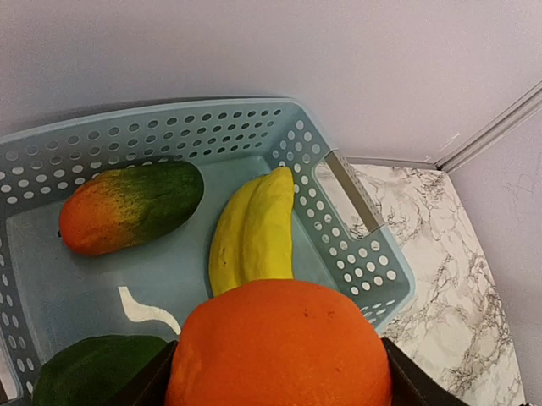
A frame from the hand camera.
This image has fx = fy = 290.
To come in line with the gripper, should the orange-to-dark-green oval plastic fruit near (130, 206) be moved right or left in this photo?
Right.

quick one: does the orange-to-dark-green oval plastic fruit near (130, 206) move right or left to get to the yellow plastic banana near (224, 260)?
Right.

